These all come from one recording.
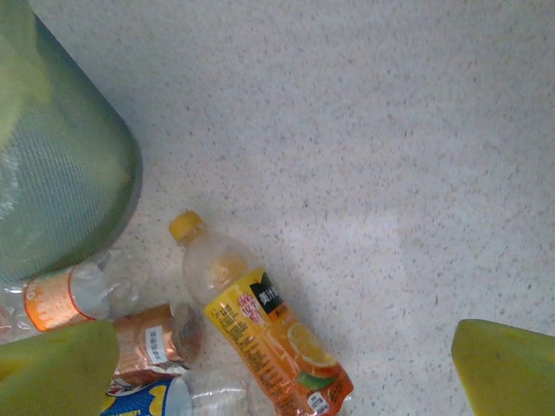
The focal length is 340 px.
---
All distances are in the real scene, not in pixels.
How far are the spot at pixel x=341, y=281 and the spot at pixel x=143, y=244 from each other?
20.1 cm
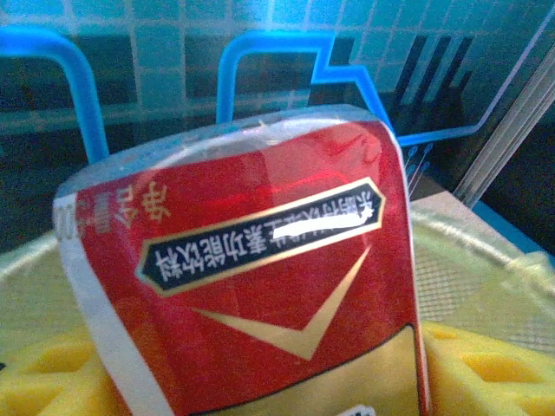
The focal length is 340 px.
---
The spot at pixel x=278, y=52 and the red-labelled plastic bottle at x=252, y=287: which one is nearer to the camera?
The red-labelled plastic bottle at x=252, y=287
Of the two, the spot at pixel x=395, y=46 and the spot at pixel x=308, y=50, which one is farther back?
The spot at pixel x=395, y=46
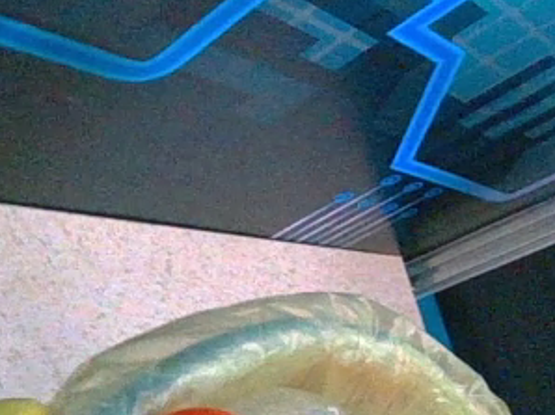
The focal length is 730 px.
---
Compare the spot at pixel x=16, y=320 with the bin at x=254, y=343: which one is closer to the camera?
The bin at x=254, y=343
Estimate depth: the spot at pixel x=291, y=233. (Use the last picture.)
66.7 cm
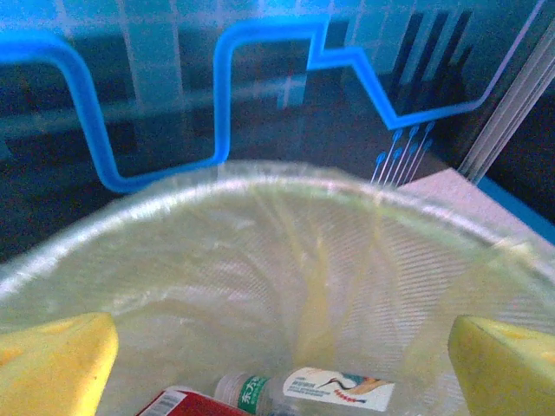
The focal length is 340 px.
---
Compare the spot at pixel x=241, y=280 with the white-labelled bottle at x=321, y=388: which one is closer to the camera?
The spot at pixel x=241, y=280
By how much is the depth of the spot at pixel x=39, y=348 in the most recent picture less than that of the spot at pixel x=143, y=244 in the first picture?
27.5 cm
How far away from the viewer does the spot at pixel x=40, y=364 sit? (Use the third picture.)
43.8 cm
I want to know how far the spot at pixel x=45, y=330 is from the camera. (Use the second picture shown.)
12.3 cm
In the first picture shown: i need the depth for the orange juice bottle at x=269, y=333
26.0 cm
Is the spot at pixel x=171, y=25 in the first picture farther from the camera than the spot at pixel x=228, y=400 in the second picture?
Yep
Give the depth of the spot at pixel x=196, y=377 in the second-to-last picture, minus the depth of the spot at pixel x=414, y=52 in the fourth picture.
-26.7 cm
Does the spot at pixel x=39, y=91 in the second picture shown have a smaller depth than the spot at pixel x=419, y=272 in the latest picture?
Nope
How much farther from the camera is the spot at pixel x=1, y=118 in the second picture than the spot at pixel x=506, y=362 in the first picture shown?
16.4 cm
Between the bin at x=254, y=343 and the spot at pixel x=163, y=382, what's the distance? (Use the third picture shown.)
2.7 cm
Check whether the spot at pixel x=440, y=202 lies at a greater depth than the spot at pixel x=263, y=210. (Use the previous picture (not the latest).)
Yep
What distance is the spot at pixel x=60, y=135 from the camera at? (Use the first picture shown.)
22.4 cm
